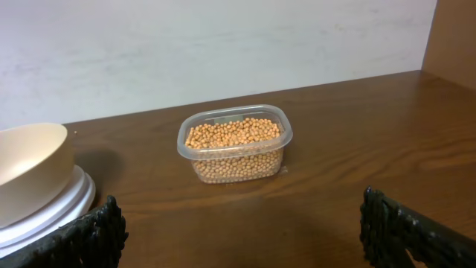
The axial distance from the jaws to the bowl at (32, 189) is 14.4 cm.
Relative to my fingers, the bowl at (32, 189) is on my left.
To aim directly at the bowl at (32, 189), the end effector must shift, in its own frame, down.
